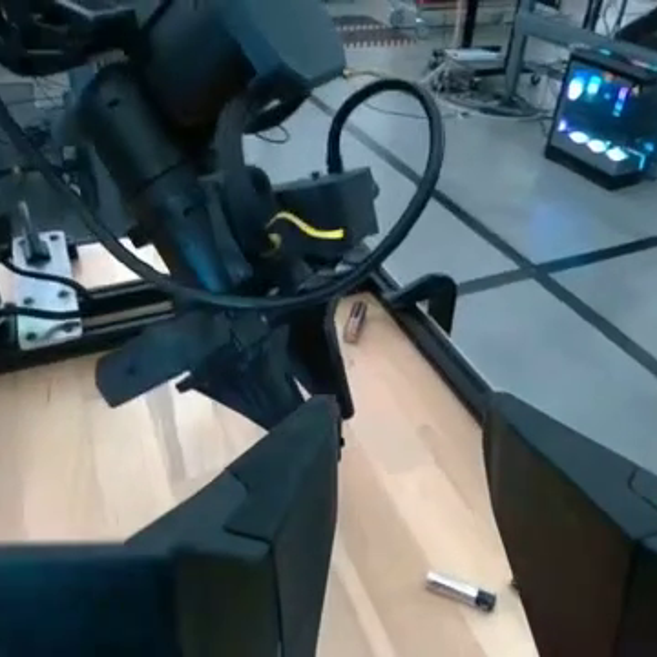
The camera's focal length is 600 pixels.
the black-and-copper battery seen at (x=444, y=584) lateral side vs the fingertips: Right.
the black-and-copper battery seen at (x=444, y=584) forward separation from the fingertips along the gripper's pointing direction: 192mm.
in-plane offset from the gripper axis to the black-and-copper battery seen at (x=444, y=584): Right: 45mm, down: 224mm.
